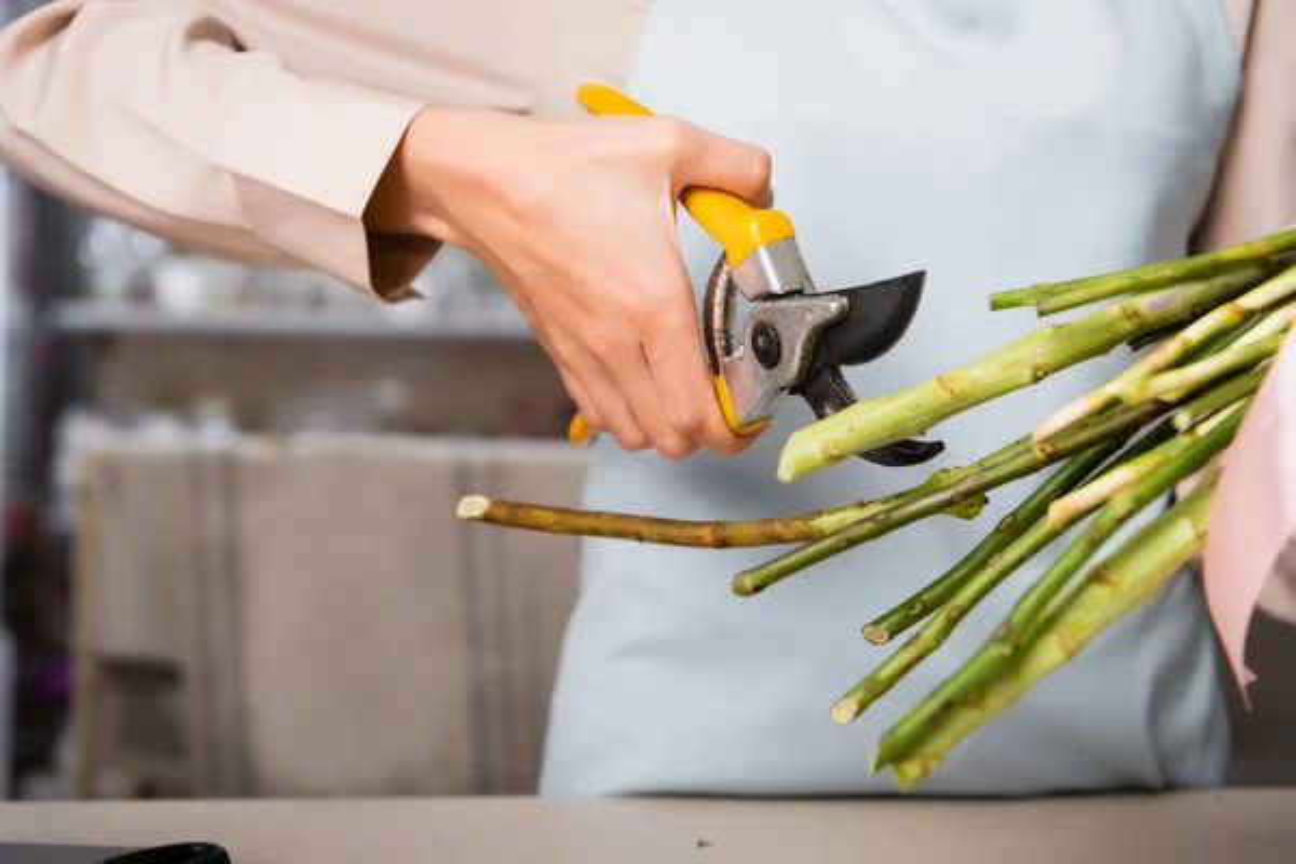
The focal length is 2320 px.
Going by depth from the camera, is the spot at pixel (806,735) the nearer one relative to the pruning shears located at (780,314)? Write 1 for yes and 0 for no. 0
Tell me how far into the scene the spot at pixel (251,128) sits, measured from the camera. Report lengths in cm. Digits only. 102.7
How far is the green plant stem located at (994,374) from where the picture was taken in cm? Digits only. 70.0
